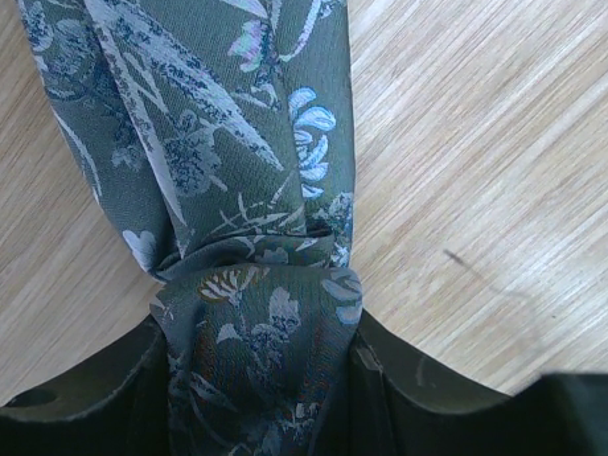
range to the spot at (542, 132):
142 mm
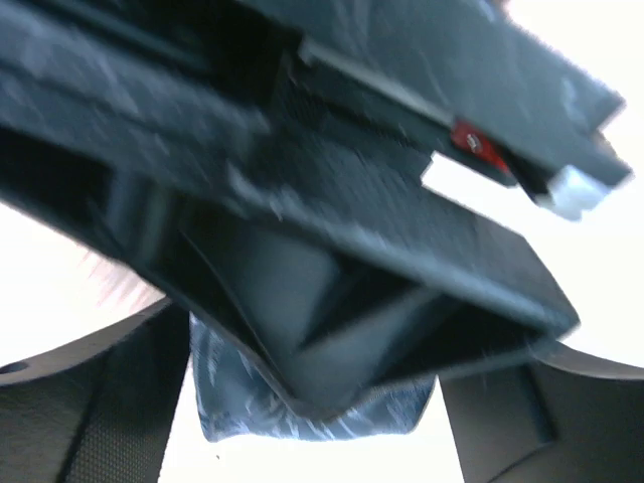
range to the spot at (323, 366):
89 mm
